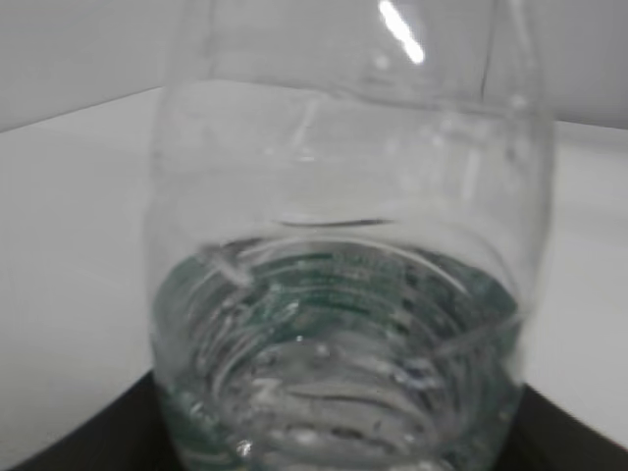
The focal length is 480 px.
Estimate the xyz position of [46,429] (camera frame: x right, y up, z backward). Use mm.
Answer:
(-82, -64, -149)

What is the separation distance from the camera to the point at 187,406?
0.09 m

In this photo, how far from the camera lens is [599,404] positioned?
0.605 feet

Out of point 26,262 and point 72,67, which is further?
point 72,67

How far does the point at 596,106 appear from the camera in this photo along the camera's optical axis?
0.57 m

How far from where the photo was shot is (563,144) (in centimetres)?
48.4

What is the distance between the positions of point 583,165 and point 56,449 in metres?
0.47

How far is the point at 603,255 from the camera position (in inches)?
11.46

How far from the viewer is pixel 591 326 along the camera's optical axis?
0.751 feet

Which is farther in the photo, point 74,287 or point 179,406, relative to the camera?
point 74,287

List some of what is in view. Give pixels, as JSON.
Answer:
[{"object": "bottle", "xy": [344, 266]}]

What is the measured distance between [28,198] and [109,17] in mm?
296

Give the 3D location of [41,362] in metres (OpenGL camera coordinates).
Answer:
(-0.096, -0.050, -0.172)

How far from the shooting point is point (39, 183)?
30.3cm

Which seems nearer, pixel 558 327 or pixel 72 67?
pixel 558 327

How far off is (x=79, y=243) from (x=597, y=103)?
1.860 ft

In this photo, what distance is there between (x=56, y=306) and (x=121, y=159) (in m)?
0.18

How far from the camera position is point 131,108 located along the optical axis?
19.10 inches
